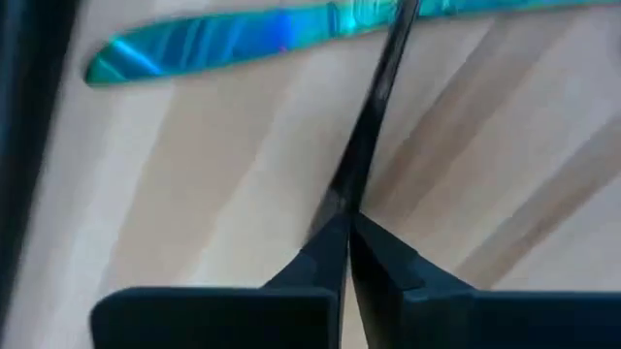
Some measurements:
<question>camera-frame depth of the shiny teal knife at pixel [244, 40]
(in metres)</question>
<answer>Roughly 0.115 metres.</answer>
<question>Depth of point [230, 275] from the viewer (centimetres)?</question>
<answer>Roughly 15.3 centimetres.</answer>
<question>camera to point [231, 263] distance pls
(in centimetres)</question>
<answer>Roughly 15.1 centimetres.</answer>
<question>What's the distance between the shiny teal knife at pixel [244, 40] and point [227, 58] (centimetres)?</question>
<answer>Roughly 1.0 centimetres.</answer>
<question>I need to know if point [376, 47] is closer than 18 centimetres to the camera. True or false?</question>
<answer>True.</answer>
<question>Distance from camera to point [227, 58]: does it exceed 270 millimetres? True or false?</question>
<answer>False.</answer>
